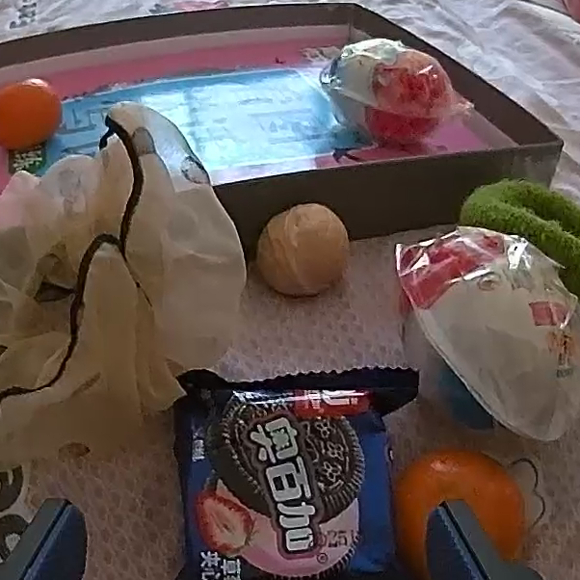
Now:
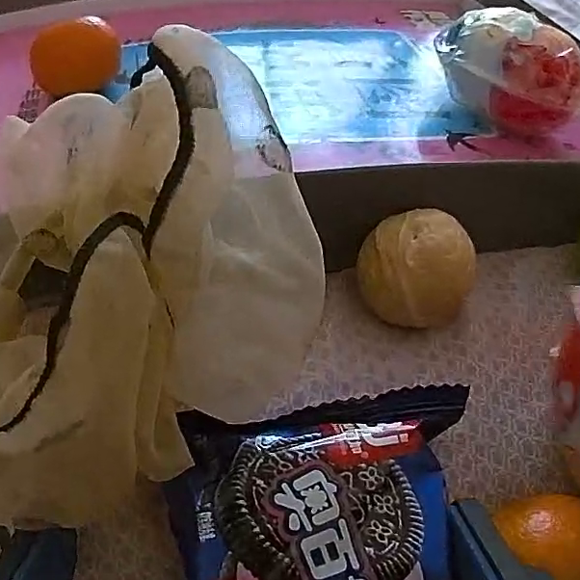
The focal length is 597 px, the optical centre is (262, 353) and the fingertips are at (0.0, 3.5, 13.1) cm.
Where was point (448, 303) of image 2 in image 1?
[328, 272]
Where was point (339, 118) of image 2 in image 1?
[243, 147]
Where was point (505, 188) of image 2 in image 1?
[378, 184]
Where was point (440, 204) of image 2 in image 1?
[317, 199]
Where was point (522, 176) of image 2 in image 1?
[391, 172]
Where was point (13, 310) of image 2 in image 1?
[32, 313]
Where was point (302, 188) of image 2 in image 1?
[220, 199]
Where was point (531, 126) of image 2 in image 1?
[403, 135]
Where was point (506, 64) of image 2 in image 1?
[375, 86]
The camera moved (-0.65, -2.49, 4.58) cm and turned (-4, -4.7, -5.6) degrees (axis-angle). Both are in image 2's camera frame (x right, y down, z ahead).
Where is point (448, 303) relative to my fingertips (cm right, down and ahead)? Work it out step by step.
Same point in image 1: (328, 272)
Lens distortion: small
Without the rotation = (328, 272) rotated by (4, 4.7, 5.6) degrees = (389, 237)
Parallax in y = 237 - 303 = -66 px
Pixels from centre = 237 - 353 = -116 px
Depth = (focal length · move down - pixels from centre · move ahead) / parallax = (597 · (-2.49) - (-116) · 4.58) / (-66) = (-1486.53 - (-531.28)) / (-66) = -955.25 / (-66) = 14.5 cm
Right of the camera ≈ 4.7 cm
Down from the camera ≈ -1.3 cm
Offset = (right, down, depth) - fingertips = (4.7, -1.3, 14.5) - (0.0, 3.5, 13.1) = (4.7, -4.8, 1.4) cm
Between the fingers? no
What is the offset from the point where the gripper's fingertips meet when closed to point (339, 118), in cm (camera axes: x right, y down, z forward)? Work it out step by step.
Same point in image 1: (243, 147)
Lens distortion: too large to triangulate
Depth by eye ≈ 22.1 cm
Right of the camera ≈ 3.1 cm
Down from the camera ≈ -9.2 cm
Offset = (right, down, depth) - fingertips = (3.1, -9.2, 22.1) - (0.0, 3.5, 13.1) = (3.1, -12.7, 9.0) cm
Between the fingers? no
